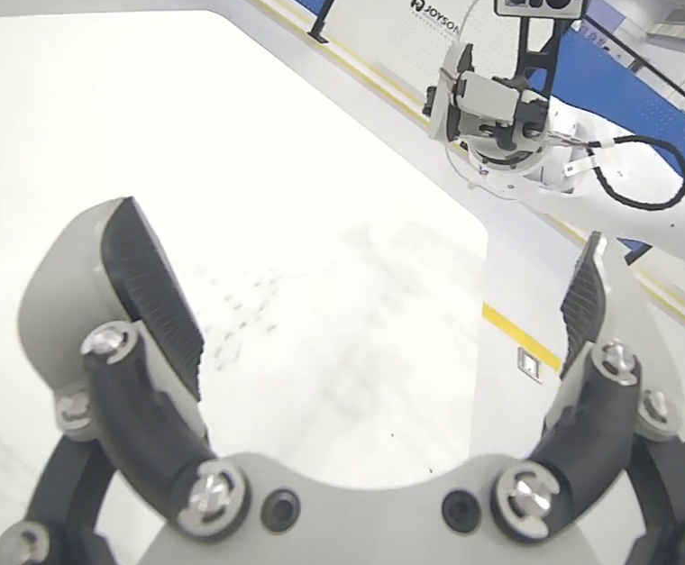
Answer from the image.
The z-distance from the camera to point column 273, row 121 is 55.0 cm.
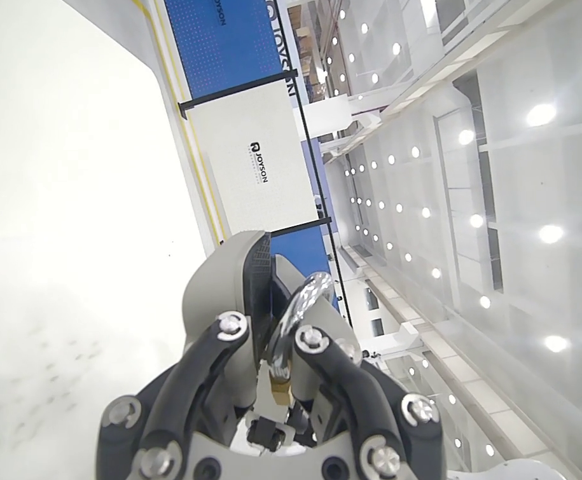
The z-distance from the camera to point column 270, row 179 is 329.9 cm.
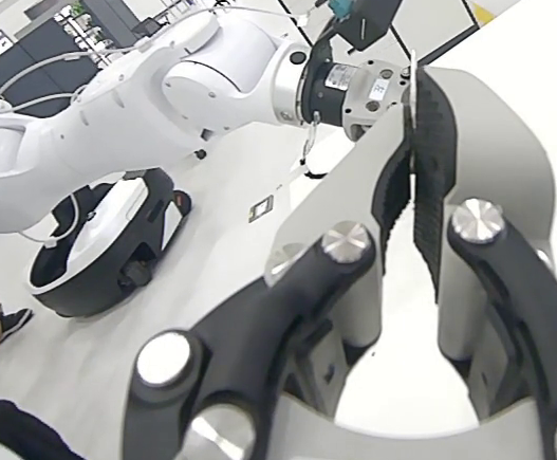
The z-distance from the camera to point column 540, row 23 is 53.5 cm.
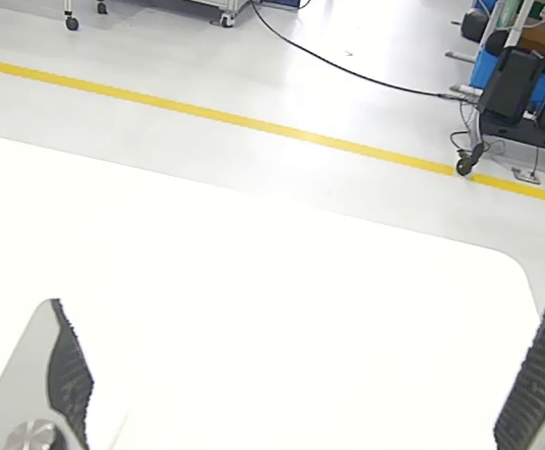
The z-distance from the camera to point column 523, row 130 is 214.2 cm.
